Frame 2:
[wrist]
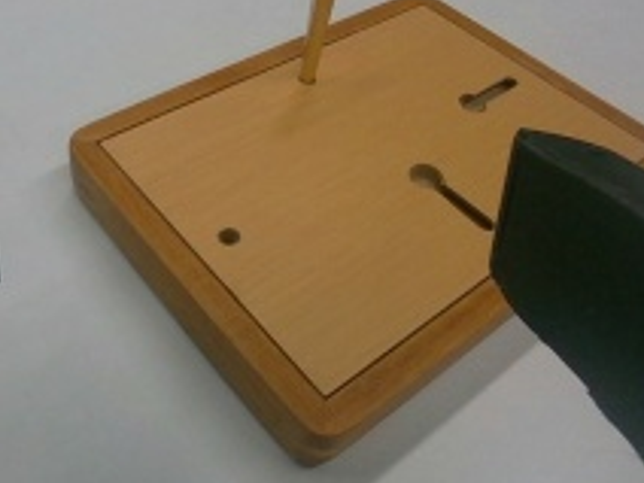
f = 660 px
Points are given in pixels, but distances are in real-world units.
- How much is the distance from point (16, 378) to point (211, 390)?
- Close to 5.2 centimetres.
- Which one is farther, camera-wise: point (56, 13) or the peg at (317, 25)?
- I think point (56, 13).
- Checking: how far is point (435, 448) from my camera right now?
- It's 18.1 centimetres away.
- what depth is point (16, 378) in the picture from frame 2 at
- Estimated at 16.7 centimetres.
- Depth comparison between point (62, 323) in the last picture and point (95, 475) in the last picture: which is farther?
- That's point (62, 323) in the last picture.
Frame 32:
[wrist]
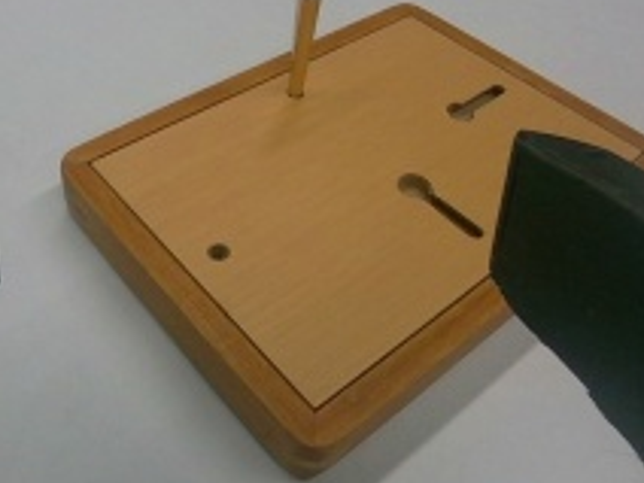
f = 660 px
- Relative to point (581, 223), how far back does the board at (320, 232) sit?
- The gap is 11.4 centimetres.
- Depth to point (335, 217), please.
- Around 21.1 centimetres.
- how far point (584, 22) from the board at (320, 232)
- The distance is about 23.2 centimetres.
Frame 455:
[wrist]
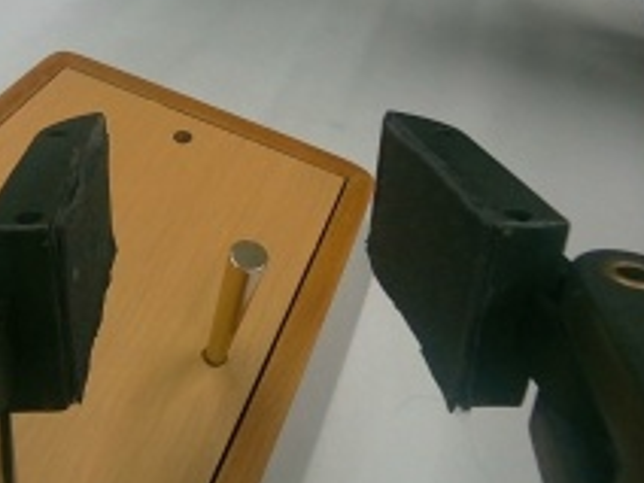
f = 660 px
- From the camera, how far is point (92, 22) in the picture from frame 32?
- Somewhere near 30.0 centimetres.
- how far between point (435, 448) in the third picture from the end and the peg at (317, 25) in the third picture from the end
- Around 13.9 centimetres, point to point.
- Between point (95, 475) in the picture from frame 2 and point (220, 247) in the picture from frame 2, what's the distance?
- About 6.9 centimetres.
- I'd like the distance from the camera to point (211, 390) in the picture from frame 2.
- 17.8 centimetres from the camera.
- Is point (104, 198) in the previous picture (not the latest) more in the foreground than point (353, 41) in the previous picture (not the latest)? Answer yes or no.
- yes
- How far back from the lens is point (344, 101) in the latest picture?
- Maybe 29.7 centimetres.
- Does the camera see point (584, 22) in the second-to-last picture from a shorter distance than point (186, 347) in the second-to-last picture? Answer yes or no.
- no
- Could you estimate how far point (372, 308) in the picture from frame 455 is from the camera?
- I'd estimate 21.9 centimetres.
